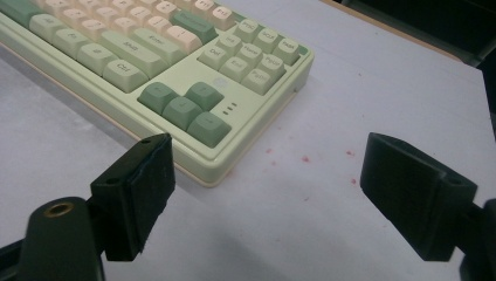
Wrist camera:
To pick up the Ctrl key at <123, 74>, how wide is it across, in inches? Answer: The Ctrl key at <123, 74>: about 0.9 inches.
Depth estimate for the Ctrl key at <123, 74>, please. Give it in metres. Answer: The depth is 0.154 metres.
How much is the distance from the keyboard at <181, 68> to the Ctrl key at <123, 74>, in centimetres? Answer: Somewhere around 3.9 centimetres.
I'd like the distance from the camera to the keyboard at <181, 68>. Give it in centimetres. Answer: 17.7 centimetres.
